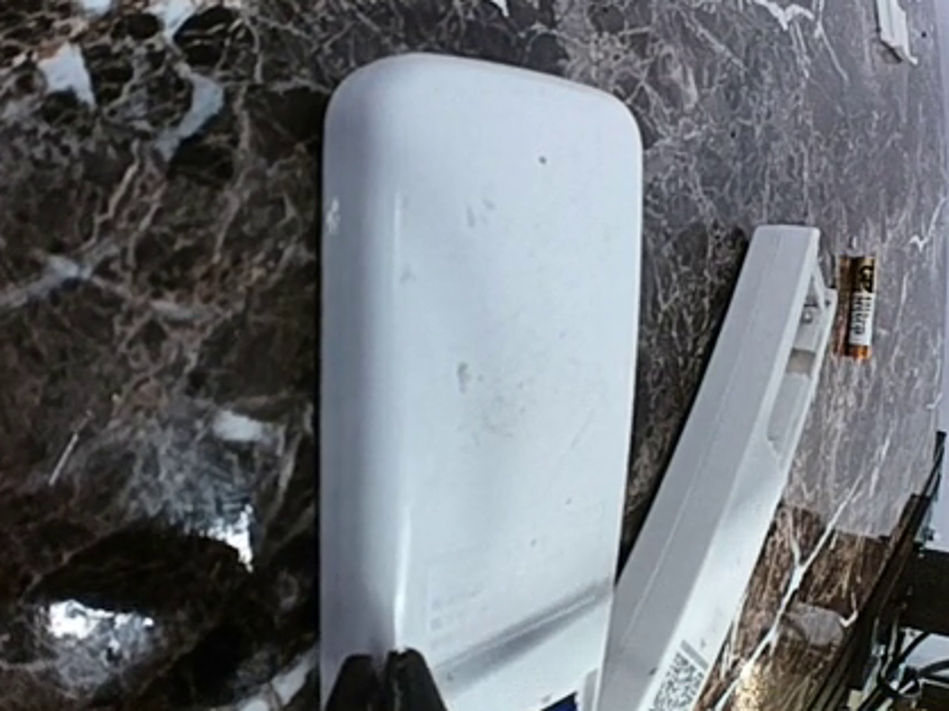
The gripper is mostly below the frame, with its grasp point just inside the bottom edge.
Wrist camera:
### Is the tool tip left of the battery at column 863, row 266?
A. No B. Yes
B. Yes

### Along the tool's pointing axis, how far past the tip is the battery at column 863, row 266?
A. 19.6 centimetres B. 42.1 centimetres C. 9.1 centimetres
A. 19.6 centimetres

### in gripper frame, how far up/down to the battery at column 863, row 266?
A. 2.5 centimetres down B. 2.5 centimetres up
A. 2.5 centimetres down

